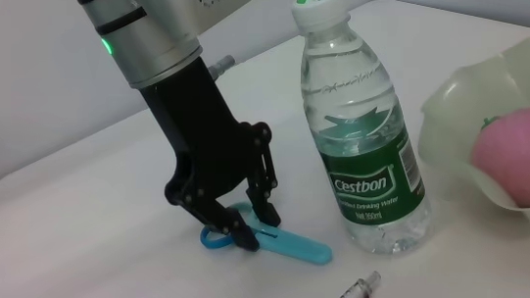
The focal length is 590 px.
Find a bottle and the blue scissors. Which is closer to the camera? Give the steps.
Bottle: at (354, 114), depth ≈ 35.8 cm
Blue scissors: at (273, 239), depth ≈ 44.0 cm
Compare the depths: 35.8 < 44.0
Answer: bottle
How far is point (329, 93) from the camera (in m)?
0.36
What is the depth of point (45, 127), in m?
0.78
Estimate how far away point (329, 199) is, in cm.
47.4
